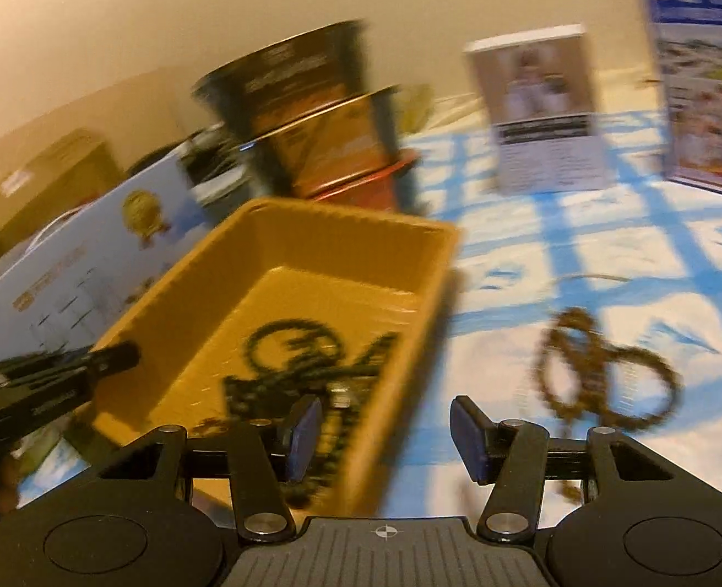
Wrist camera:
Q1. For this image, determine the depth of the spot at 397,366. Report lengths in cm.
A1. 23.4cm

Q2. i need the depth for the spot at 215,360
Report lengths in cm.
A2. 34.5cm

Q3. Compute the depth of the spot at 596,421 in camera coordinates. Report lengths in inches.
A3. 8.0in

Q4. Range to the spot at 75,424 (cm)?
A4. 29.0cm

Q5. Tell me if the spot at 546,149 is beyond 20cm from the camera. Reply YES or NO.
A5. YES

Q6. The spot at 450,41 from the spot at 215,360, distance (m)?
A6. 1.161m

